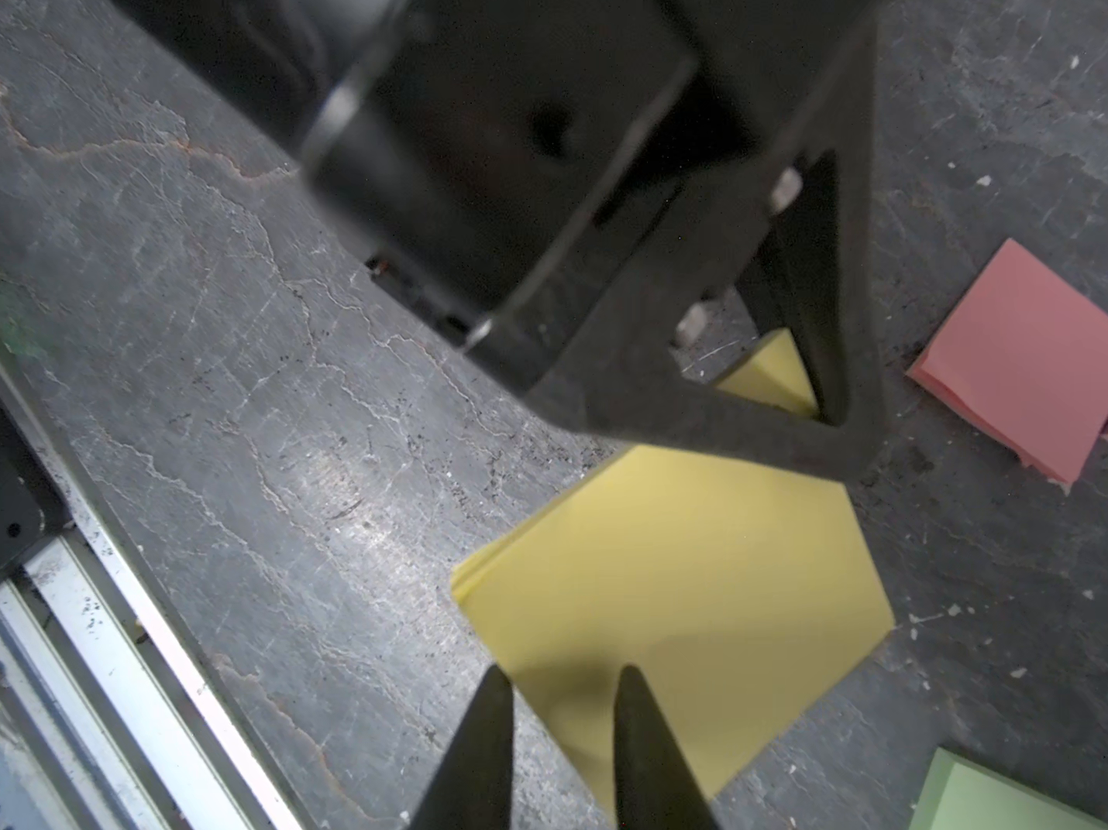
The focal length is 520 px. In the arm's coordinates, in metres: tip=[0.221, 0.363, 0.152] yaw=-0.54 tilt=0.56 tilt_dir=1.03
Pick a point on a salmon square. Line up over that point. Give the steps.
Salmon square: at (1030, 359)
Going straight down, the gripper lands at: (574, 688)
Offset right in the picture ≈ 0.206 m
Offset up in the picture ≈ 0.080 m
Picture right, in the arm's axes = (cos(yaw), sin(yaw)) = (cos(-0.54), sin(-0.54)) = (0.858, -0.514)
Picture up, in the arm's axes = (-sin(yaw), cos(yaw)) = (0.514, 0.858)
Move = offset right * picture right + offset up * picture up = 0.206 * (0.858, -0.514) + 0.080 * (0.514, 0.858) = (0.218, -0.037) m
New position = tip + move = (0.221, 0.363) + (0.218, -0.037) = (0.439, 0.326) m
Distance to move = sqrt(0.218^2 + (-0.037)^2) = 0.221 m
Lined up already (within 0.02 m)? 0.221 >= 0.02, so no
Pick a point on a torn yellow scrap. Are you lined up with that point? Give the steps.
Torn yellow scrap: at (694, 569)
Going straight down, the gripper lands at: (574, 688)
Offset right in the picture ≈ 0.023 m
Offset up in the picture ≈ 0.020 m
Picture right, in the arm's axes = (cos(yaw), sin(yaw)) = (cos(-0.54), sin(-0.54)) = (0.858, -0.514)
Picture up, in the arm's axes = (-sin(yaw), cos(yaw)) = (0.514, 0.858)
Move = offset right * picture right + offset up * picture up = 0.023 * (0.858, -0.514) + 0.020 * (0.514, 0.858) = (0.030, 0.005) m
New position = tip + move = (0.221, 0.363) + (0.030, 0.005) = (0.251, 0.368) m
Distance to move = sqrt(0.030^2 + 0.005^2) = 0.030 m
Lined up (within 0.02 m)? 0.030 >= 0.02, so no
